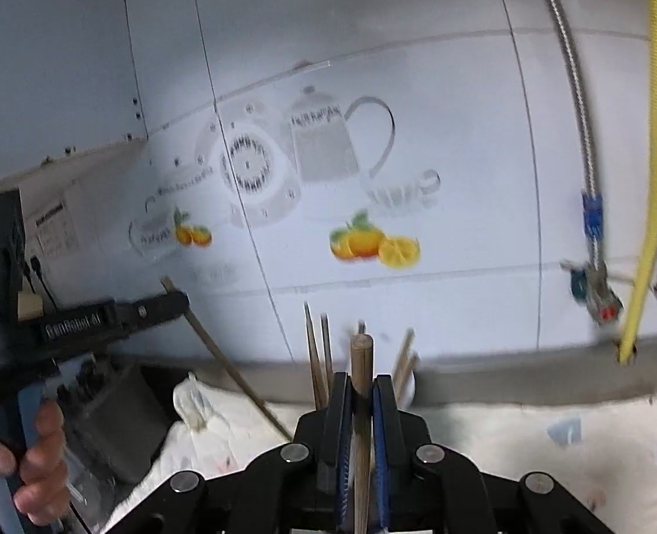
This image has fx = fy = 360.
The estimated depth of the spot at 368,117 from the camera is 33.3 cm.
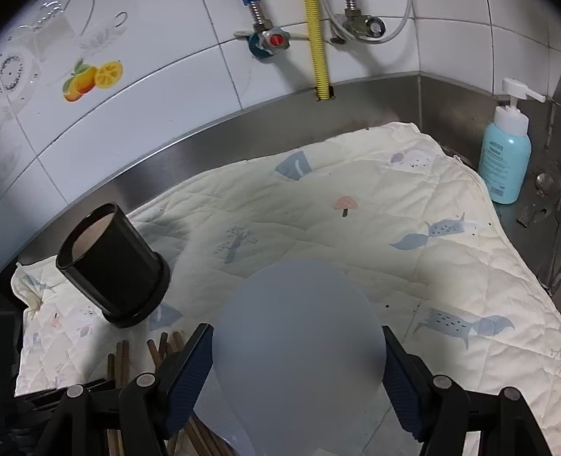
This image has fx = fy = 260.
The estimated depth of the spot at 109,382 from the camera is 19.8 cm.
